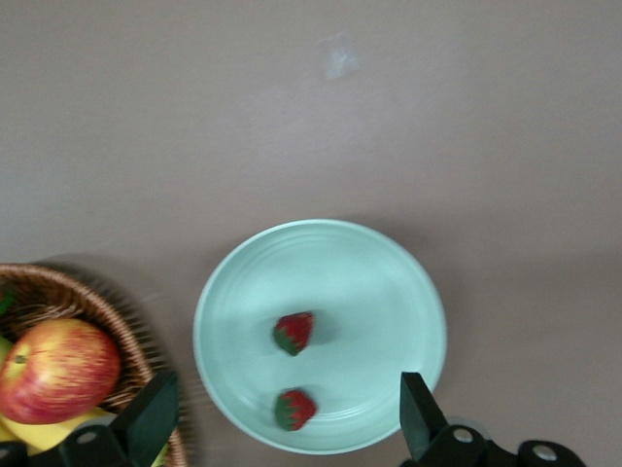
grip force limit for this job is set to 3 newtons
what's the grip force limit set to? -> 3 newtons
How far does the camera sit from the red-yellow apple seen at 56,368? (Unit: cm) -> 25.7 centimetres
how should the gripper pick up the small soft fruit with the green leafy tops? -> gently, with a light squeeze
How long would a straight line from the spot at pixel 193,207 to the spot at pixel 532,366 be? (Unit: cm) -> 31.5 centimetres
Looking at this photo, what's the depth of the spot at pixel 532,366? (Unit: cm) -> 32.0 centimetres
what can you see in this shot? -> plate, two strawberries, wicker basket, apple, other yellow fruit, gripper fingers
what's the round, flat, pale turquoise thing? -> a plate
